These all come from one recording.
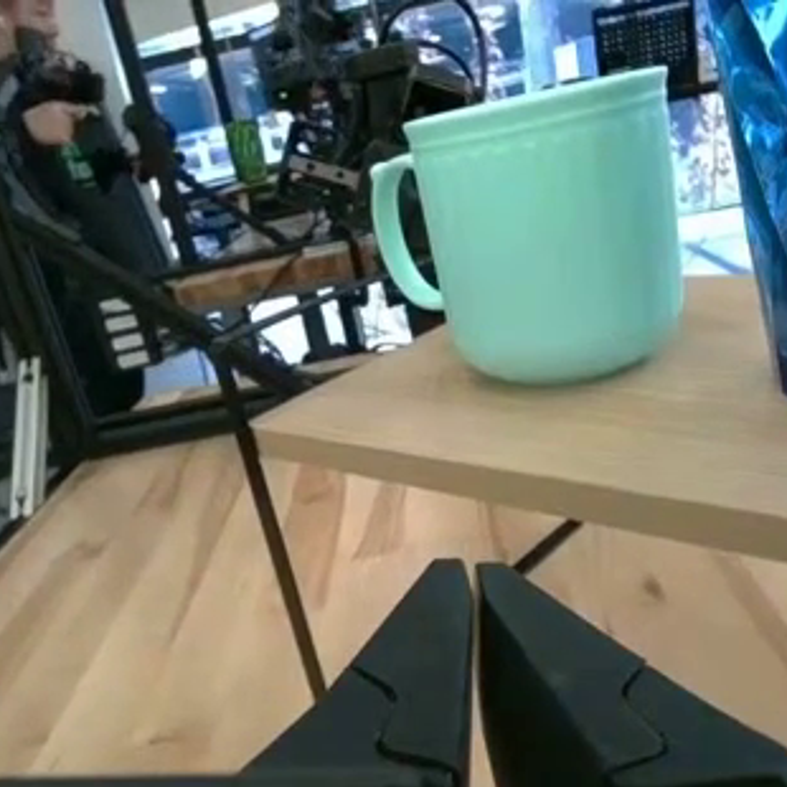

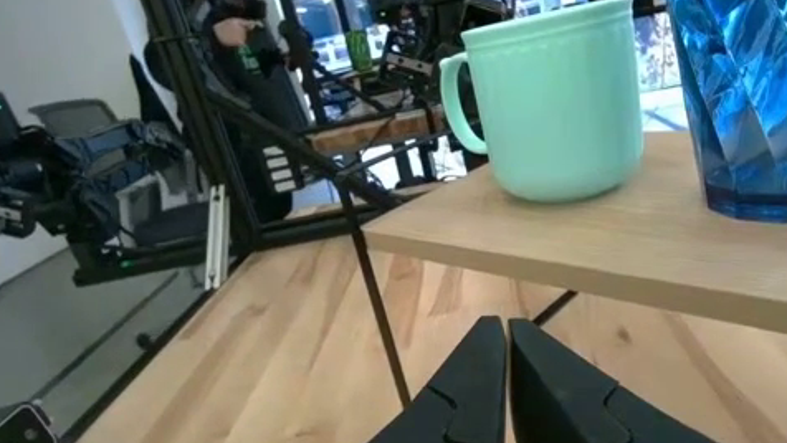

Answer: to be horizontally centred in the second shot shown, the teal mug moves left.
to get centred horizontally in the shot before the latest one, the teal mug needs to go left.
